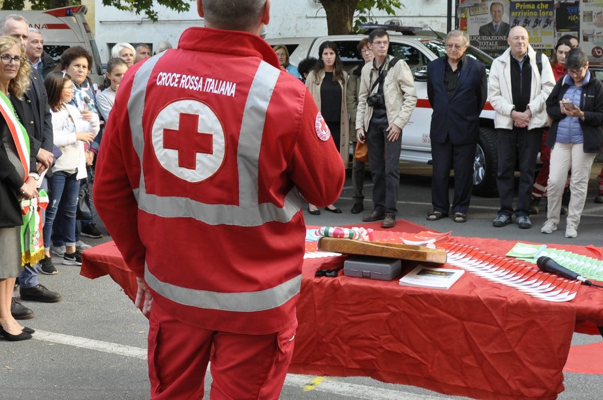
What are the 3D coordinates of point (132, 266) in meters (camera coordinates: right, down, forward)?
(-0.56, 0.22, 2.87)

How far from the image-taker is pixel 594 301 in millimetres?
3157

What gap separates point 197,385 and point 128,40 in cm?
3591

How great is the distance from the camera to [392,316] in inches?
132

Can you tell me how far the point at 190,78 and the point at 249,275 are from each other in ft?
1.98

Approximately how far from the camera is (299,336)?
139 inches

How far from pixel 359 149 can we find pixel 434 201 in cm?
103

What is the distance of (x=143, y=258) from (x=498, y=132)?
7067mm

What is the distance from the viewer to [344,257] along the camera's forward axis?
12.0 feet

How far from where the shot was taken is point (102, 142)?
8.94 ft

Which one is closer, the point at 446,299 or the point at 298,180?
the point at 298,180

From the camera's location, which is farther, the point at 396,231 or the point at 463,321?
the point at 396,231

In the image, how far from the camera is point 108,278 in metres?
7.10

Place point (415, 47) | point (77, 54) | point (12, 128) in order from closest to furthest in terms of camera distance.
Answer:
1. point (12, 128)
2. point (77, 54)
3. point (415, 47)

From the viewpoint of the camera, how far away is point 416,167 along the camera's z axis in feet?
44.4

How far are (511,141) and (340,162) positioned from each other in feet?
23.2

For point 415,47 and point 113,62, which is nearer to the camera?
point 113,62

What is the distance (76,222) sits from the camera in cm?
810

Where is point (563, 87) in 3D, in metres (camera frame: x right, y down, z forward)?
(2.64, -1.13, 8.75)

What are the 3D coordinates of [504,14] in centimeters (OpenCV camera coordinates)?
(307, -280, 1307)

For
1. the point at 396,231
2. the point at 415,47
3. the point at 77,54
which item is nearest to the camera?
the point at 396,231

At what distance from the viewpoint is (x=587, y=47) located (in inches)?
504

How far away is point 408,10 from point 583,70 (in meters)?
24.6
